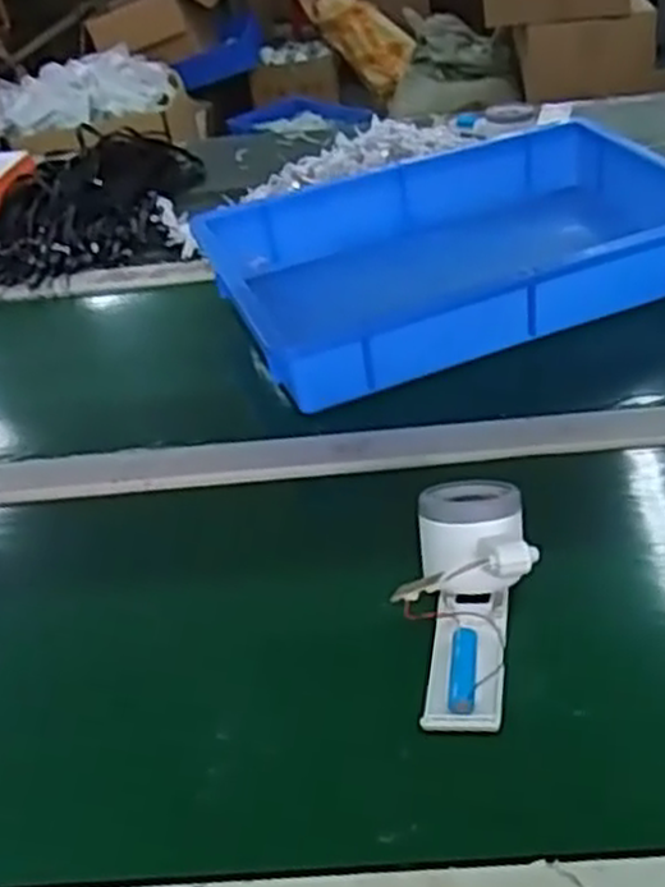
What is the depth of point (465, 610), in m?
0.491
